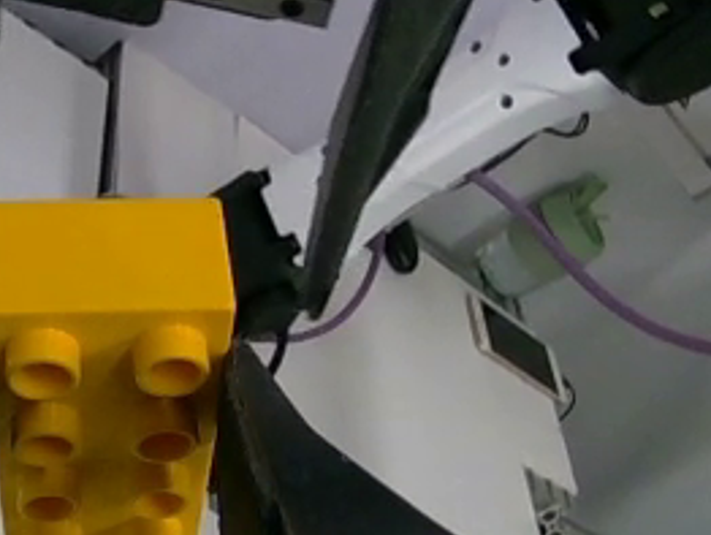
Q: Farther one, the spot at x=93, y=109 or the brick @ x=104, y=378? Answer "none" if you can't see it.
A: spot at x=93, y=109
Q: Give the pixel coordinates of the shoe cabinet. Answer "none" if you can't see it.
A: none
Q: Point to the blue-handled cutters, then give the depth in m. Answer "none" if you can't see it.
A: none
